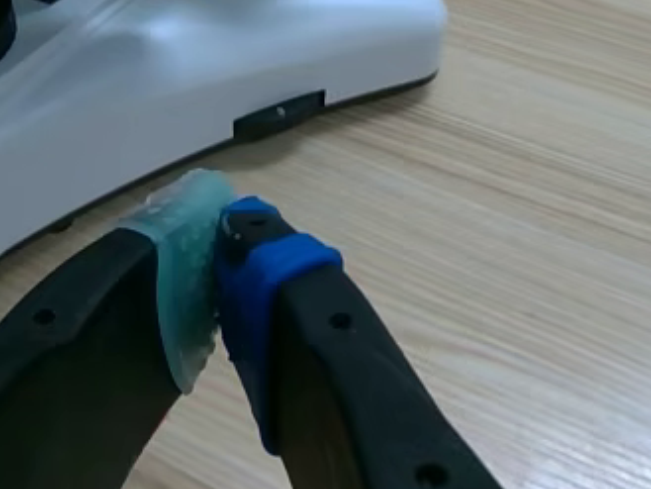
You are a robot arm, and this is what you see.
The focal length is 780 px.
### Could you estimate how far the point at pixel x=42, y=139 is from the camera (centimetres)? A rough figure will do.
26 centimetres

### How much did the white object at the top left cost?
The photo doesn't show its price.

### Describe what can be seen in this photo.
Two black gripper fingers reach in from the bottom, one tipped with a translucent teal covering and the other wrapped in blue. Behind them, the base of a smooth white object rests on a light wood-grain surface. The white object has a dark rim along its bottom edge and a small black notch in its side.

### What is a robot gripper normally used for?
It is used to grasp, hold and move objects.

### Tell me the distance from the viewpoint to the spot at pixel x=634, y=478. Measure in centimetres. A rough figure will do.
25 centimetres

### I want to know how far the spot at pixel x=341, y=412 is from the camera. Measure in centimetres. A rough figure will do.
8 centimetres

